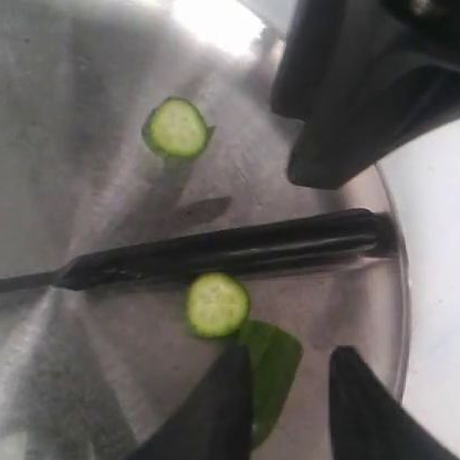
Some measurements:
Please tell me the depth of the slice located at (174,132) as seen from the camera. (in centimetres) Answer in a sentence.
The distance from the camera to the slice located at (174,132) is 22.1 cm.

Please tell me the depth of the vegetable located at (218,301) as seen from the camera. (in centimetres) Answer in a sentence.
The distance from the camera to the vegetable located at (218,301) is 20.6 cm.

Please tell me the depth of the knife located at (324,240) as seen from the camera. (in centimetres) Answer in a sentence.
The distance from the camera to the knife located at (324,240) is 22.6 cm.

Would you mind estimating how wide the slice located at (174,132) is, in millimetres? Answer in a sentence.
The span of the slice located at (174,132) from edge to edge is 26 mm.

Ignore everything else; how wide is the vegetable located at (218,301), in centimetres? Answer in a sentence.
The true width of the vegetable located at (218,301) is 2.3 cm.

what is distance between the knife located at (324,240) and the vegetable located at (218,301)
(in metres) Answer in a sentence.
distance from the knife located at (324,240) to the vegetable located at (218,301) is roughly 0.052 m

